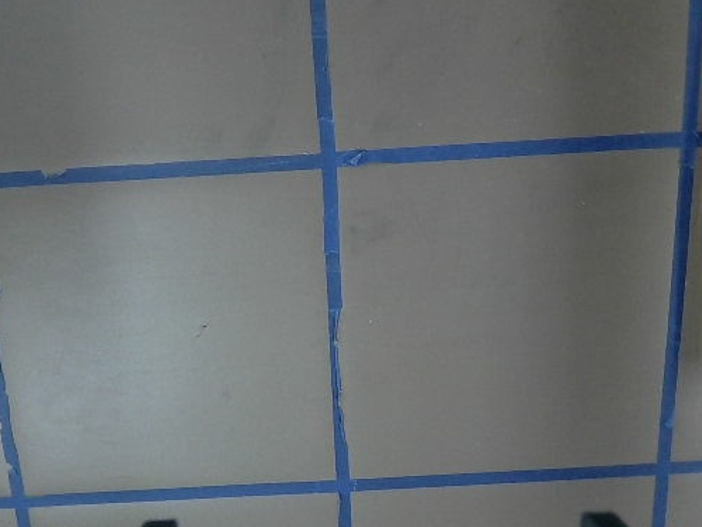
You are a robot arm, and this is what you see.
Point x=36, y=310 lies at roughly 17.8in from the camera.
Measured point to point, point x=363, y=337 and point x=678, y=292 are 8.7in apart.
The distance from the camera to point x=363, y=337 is 18.3in.
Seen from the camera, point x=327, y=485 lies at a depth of 19.1in.
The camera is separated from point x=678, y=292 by 18.3in.
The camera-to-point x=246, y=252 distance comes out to 17.7in.
